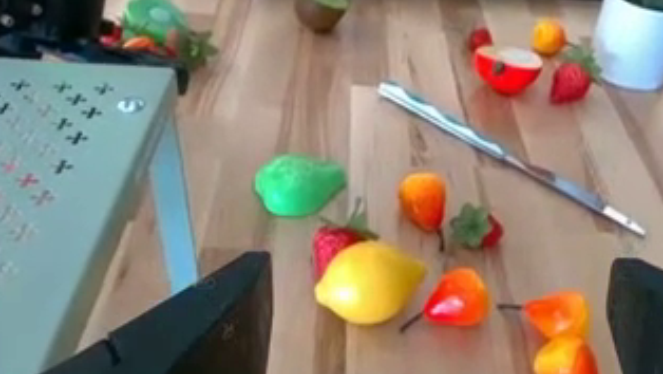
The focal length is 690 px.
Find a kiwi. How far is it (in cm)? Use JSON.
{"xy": [319, 3], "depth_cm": 61.2}
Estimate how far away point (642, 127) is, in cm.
55.1
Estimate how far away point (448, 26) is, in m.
0.66
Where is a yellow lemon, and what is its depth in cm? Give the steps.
Location: (370, 279)
Edges: (345, 320), (392, 245)
Size in pixels = √((392 - 345)² + (320 - 245)²) = 89 px
Actual size ≈ 4.7 cm
Distance from the camera = focal length · actual size / size in pixels = 690 · 4.7 / 89 = 36.4 cm
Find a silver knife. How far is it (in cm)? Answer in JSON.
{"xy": [389, 89], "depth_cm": 55.1}
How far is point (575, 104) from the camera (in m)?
0.57
